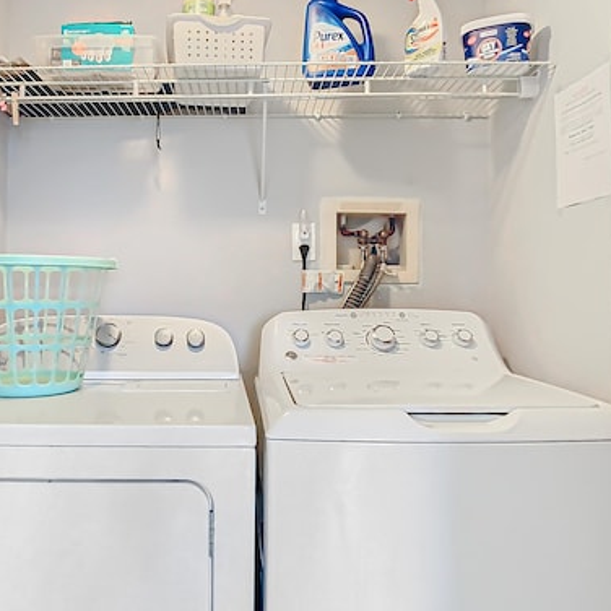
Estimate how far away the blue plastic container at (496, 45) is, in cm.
144.4
